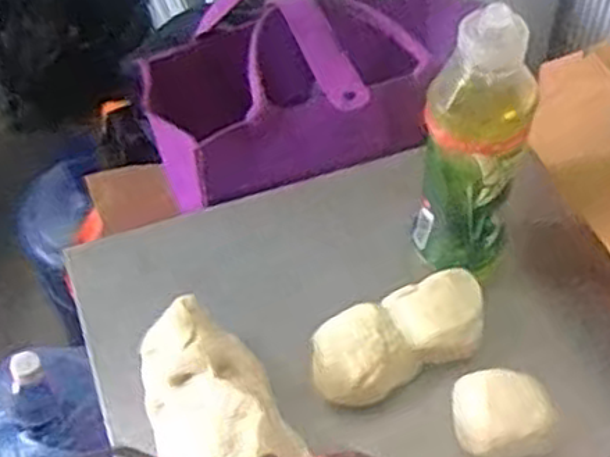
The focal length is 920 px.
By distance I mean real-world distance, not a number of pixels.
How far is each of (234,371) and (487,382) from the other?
0.547 feet

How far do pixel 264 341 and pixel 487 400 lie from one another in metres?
0.19

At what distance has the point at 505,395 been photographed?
59.6 centimetres

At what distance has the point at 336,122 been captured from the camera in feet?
2.62

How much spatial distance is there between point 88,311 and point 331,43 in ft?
1.01

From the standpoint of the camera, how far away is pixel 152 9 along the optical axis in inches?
73.29

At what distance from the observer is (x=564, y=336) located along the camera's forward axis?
668 millimetres

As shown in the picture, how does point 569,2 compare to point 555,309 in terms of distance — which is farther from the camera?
point 569,2

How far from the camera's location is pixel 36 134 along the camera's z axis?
1838 millimetres

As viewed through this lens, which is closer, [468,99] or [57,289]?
[468,99]

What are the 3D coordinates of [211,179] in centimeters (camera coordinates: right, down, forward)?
(-8.0, -4.2, 79.9)

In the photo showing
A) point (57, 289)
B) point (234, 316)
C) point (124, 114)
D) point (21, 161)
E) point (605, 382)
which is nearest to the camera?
point (605, 382)

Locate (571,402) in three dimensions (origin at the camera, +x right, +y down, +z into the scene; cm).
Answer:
(18.8, 12.3, 64.5)

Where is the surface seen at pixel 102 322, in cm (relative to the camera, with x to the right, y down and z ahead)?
(-15.8, 7.4, 71.6)

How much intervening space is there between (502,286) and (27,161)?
4.327 feet

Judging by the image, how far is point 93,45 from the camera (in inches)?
70.41

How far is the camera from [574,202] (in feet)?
2.25

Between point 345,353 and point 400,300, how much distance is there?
63 mm

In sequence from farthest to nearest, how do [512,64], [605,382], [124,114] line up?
[124,114] > [605,382] > [512,64]

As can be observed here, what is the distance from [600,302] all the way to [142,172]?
0.50 meters

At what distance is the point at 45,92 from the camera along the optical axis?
74.10 inches

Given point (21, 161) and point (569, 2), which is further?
point (21, 161)

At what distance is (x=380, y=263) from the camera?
2.337 feet
